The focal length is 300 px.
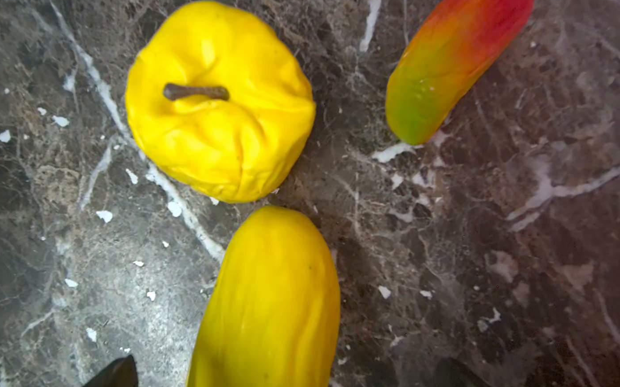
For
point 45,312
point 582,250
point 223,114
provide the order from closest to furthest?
point 223,114, point 45,312, point 582,250

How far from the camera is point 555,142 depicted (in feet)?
0.537

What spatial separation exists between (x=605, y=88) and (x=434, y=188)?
0.102 m

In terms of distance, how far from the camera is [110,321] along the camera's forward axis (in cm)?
13.7

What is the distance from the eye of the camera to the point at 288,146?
0.095m

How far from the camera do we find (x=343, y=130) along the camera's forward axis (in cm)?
15.8

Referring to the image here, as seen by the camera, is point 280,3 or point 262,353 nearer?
point 262,353

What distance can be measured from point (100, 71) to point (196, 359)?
0.147 meters

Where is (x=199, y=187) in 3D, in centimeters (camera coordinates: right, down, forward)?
(-3.9, -0.2, 10.2)

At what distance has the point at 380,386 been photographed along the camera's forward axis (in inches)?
5.59

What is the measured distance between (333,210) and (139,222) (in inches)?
3.88

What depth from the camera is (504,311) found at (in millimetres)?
150

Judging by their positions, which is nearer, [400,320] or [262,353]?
[262,353]

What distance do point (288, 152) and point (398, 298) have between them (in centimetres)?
9.3

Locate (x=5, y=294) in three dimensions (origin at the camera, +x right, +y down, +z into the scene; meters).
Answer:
(-0.153, 0.047, 0.135)

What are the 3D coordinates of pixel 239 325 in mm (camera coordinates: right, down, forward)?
(-25, 43, 101)

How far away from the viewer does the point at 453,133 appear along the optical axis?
0.161 metres

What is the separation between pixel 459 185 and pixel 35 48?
9.30 inches

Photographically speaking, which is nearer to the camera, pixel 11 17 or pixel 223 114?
pixel 223 114

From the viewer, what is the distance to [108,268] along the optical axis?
0.460 feet

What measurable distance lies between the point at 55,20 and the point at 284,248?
0.177m

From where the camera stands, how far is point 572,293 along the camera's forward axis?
0.154 m

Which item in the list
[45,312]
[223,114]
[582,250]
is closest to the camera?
[223,114]
